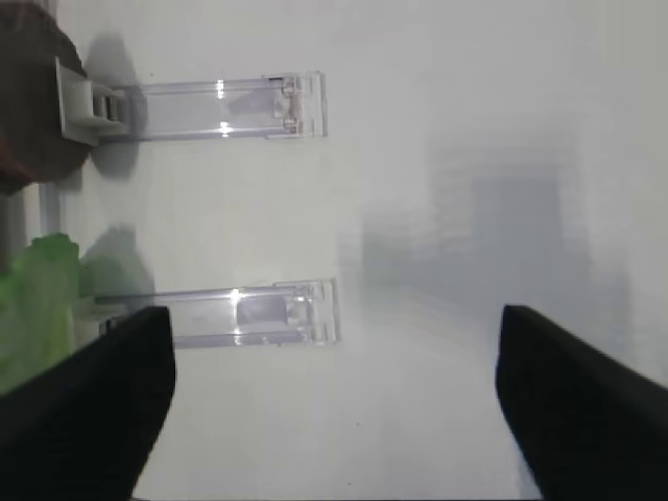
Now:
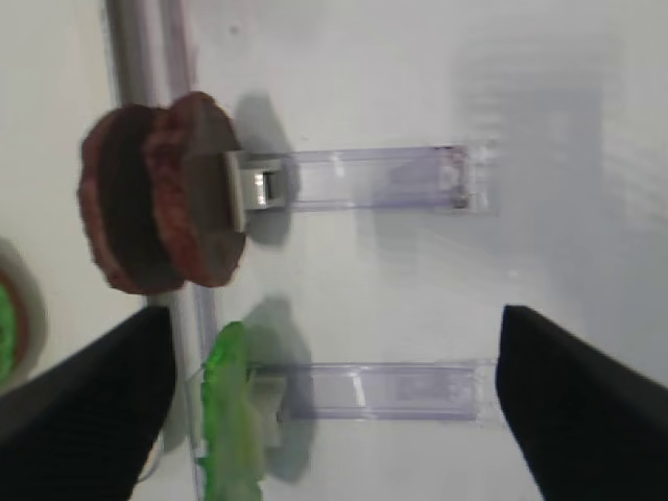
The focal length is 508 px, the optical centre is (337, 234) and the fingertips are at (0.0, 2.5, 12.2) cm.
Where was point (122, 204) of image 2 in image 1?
out of view
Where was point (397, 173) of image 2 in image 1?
[235, 104]
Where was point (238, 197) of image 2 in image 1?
[60, 104]
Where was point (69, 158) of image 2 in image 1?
out of view
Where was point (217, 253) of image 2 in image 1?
[33, 144]
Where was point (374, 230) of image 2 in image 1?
[215, 160]
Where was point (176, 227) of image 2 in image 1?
out of view
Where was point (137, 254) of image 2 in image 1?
out of view
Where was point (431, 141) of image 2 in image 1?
[268, 74]
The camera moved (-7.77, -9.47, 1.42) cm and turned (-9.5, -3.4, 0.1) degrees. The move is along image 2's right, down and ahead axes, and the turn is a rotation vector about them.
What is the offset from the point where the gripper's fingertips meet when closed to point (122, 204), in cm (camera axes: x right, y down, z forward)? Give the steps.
In image 1: out of view, so can't triangulate
Depth by eye ≈ 21.6 cm
Right of the camera = (x - centre x) × depth / focal length = (122 - 337) × 21.6 / 508 = -9.1 cm
Down from the camera = (y - centre y) × depth / focal length = (204 - 234) × 21.6 / 508 = -1.3 cm
From the fingertips = (right, down, depth) - fingertips = (-9.1, -1.3, 21.6) - (0.0, 2.5, 12.2) = (-9.1, -3.8, 9.4) cm
Would closing now pinch that exact spot? no
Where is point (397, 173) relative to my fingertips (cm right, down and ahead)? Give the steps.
In image 1: (235, 104)
Lens distortion: small
Without the rotation = (235, 104) rotated by (9.5, 3.4, -0.1) degrees = (261, 11)
Shift in y = 11 - 173 = -162 px
Pixels from centre = 11 - 234 = -223 px
Depth = (focal length × move down - pixels from centre × move ahead) / shift = (508 × (-9.47) - (-223) × 1.42) / (-162) = (-4810.76 - (-316.66)) / (-162) = -4494.1 / (-162) = 27.7 cm
Right of the camera = (x - centre x) × depth / focal length = (397 - 337) × 27.7 / 508 = 3.3 cm
Down from the camera = (y - centre y) × depth / focal length = (173 - 234) × 27.7 / 508 = -3.3 cm
From the fingertips = (right, down, depth) - fingertips = (3.3, -3.3, 27.7) - (0.0, 2.5, 12.2) = (3.3, -5.8, 15.5) cm
Would closing now pinch that exact spot? no
